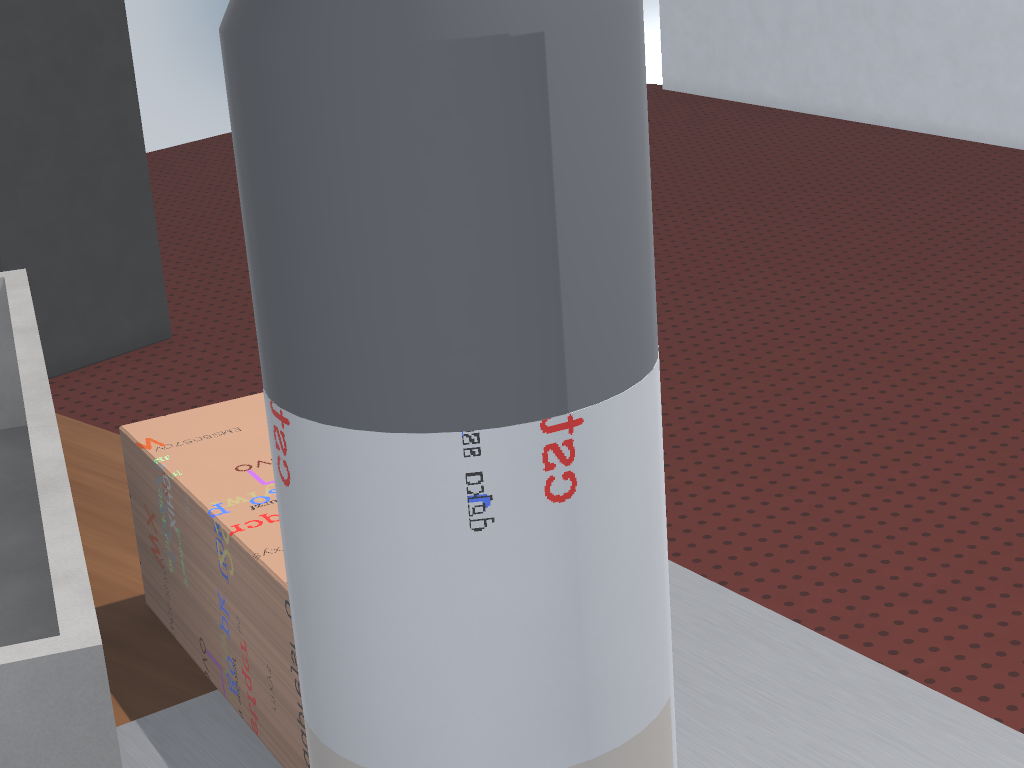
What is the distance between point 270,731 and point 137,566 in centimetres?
16.6

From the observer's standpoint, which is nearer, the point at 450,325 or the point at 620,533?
the point at 450,325

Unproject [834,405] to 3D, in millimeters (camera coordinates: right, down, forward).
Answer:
(550, 37, 3006)

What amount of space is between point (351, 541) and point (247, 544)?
0.15 m

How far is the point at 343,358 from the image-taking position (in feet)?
1.15

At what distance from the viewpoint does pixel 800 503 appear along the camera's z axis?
2631 millimetres

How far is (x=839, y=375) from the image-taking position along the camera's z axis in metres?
3.15

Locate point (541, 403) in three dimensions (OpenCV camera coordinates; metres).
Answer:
(0.006, 0.004, 0.353)

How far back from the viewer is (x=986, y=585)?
233.9 centimetres

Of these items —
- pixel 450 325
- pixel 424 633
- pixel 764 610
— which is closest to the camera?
pixel 450 325

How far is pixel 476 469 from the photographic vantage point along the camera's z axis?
0.35 meters

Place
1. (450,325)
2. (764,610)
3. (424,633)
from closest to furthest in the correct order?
(450,325), (424,633), (764,610)

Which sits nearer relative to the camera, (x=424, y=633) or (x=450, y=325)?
(x=450, y=325)

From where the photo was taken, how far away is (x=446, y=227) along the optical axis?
0.34m

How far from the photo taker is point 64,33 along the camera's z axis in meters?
3.32

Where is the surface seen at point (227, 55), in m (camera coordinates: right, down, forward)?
(-0.057, -0.066, 0.353)

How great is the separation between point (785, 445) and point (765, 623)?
7.496 feet

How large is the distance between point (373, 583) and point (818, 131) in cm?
488.0

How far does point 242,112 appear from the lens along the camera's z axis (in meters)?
0.35

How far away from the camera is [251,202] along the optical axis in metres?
0.36

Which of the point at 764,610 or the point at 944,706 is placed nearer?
the point at 944,706

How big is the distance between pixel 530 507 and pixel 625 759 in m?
0.07

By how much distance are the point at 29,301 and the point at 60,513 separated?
248 millimetres
